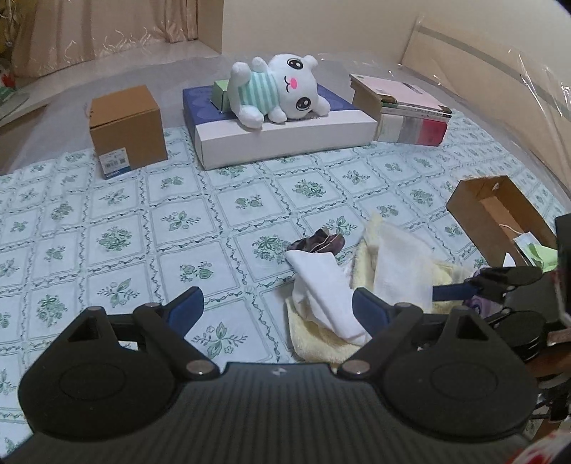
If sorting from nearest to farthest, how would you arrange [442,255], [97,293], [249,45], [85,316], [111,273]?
[85,316]
[97,293]
[111,273]
[442,255]
[249,45]

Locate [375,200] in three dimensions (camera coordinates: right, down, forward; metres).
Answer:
(0.160, -0.043, 0.416)

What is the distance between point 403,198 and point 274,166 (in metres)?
0.230

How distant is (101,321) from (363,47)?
5.621 ft

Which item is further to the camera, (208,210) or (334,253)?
(208,210)

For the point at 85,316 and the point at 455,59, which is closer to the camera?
the point at 85,316

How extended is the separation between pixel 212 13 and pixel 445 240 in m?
1.421

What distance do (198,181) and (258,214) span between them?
119mm

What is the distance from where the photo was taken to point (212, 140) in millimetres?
390

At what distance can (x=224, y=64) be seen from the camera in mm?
881

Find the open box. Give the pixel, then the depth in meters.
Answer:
(500, 214), 0.433 meters

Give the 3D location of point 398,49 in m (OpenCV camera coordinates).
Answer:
(0.791, -1.169, 1.345)

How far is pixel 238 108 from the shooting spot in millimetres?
407

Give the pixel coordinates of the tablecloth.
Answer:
(118,232)

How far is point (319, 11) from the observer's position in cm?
102.0

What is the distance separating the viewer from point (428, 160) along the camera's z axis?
533mm

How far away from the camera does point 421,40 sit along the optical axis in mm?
1228

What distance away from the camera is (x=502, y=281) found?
0.621 feet

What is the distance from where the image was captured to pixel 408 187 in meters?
0.451
